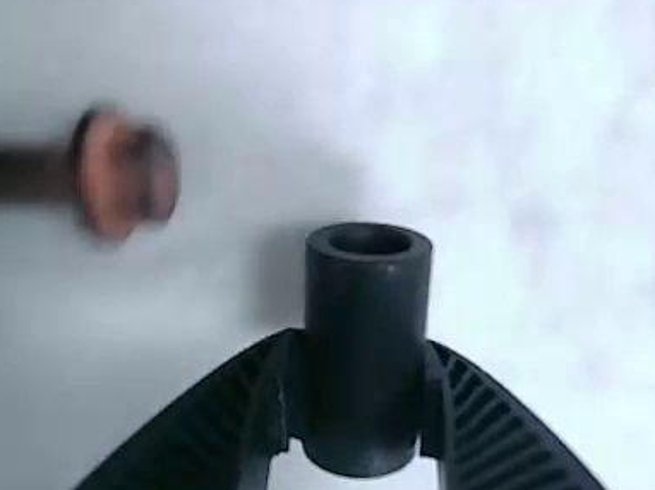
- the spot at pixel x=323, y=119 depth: 118 millimeters
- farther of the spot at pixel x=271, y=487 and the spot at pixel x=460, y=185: the spot at pixel x=271, y=487
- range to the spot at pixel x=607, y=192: 122 millimeters
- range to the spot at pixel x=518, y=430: 105 millimeters
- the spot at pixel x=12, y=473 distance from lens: 158 millimeters
